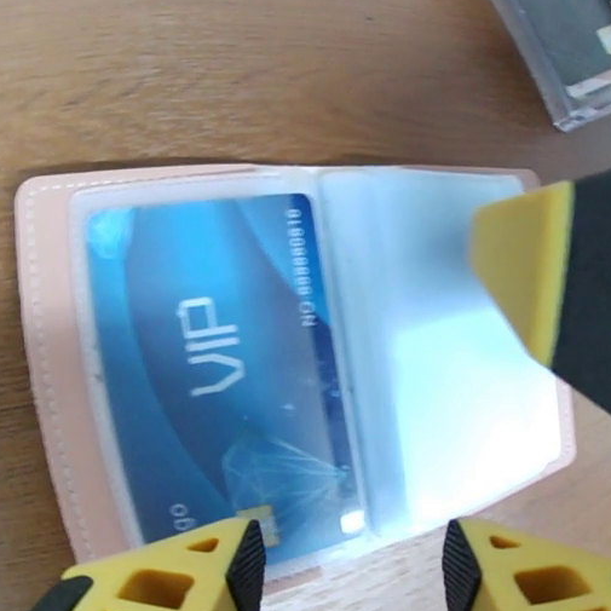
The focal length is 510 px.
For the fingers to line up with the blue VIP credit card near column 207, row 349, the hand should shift 3.6 cm to the left.
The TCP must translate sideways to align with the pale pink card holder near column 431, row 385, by 1.6 cm to the right.
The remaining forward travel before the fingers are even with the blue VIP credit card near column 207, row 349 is 3.0 cm.
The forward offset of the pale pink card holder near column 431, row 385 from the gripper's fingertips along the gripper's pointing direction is 4.9 cm.
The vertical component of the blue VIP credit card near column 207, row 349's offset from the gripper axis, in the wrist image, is 2.2 cm up.
